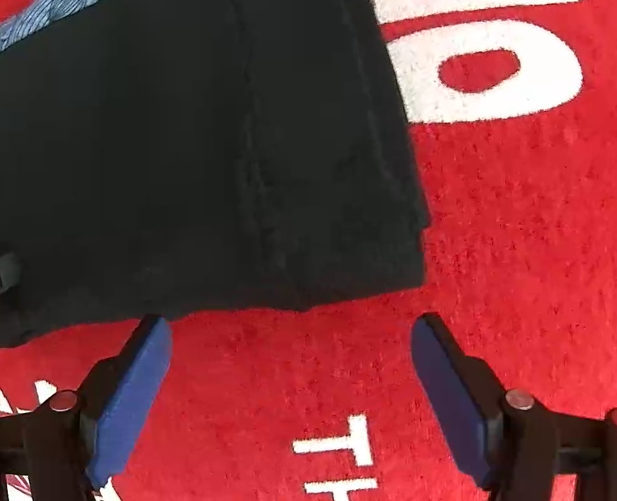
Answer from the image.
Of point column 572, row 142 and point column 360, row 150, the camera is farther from point column 572, row 142.
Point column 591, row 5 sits 161 mm from the camera.
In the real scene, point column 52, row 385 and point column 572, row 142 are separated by 350 mm, point to point.
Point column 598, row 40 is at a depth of 160 mm.
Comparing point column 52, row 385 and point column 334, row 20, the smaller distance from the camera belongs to point column 334, row 20.
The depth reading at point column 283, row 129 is 136 mm.
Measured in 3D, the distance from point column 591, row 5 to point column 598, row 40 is 28 mm.
